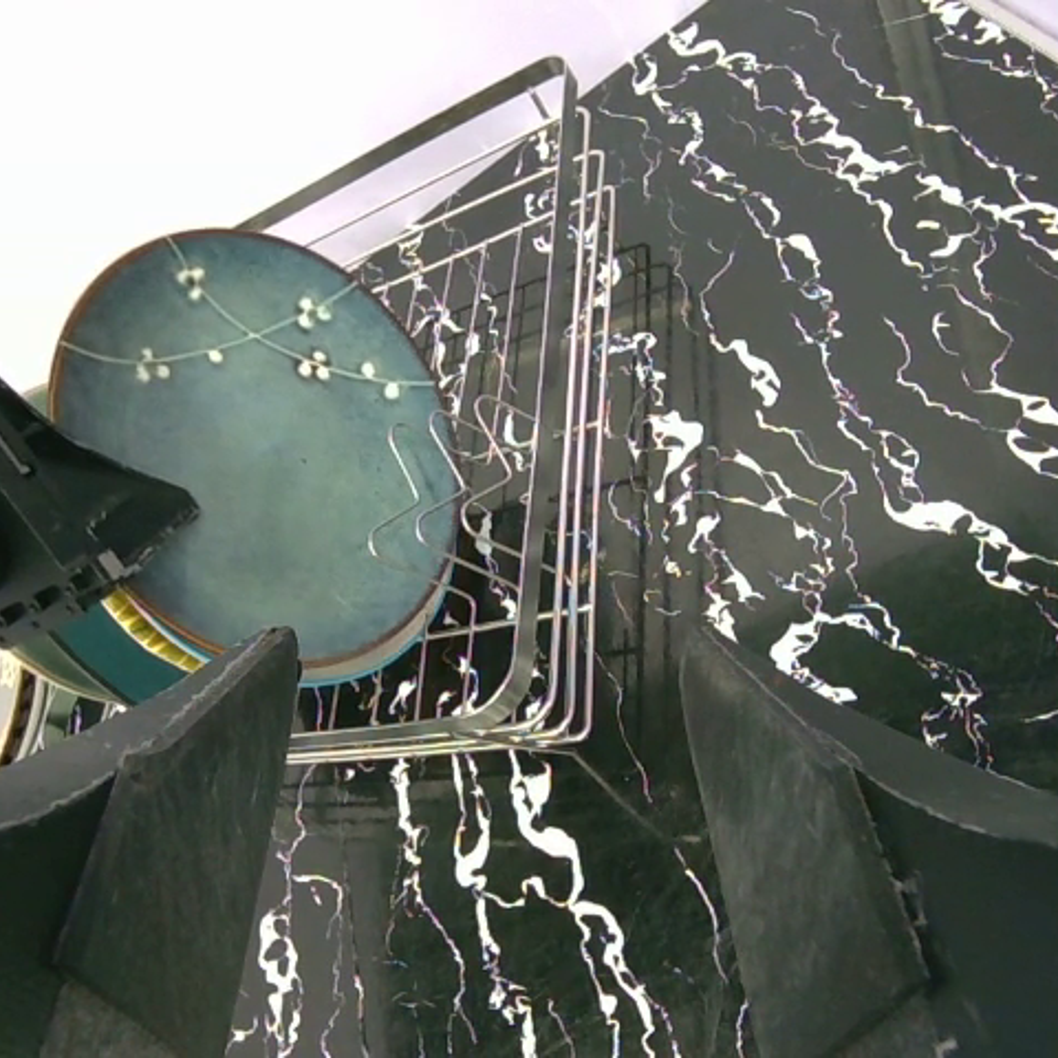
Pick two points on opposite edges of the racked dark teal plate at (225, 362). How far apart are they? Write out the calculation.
True size ≈ 22.0 cm
Edges: (171, 236), (361, 672)
Size in pixels = √((361 − 171)² + (672 − 236)²) = 476 px
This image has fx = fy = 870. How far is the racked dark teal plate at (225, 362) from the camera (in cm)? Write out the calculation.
Distance = focal length × true size ÷ size in pixels = 870 × 22.0 ÷ 476 = 40.2 cm
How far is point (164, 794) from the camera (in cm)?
9.1
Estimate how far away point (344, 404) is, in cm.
44.4
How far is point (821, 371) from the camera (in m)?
0.436
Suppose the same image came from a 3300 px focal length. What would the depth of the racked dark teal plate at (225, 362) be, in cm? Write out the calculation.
Distance = focal length × true size ÷ size in pixels = 3300 × 22.0 ÷ 476 = 152.5 cm
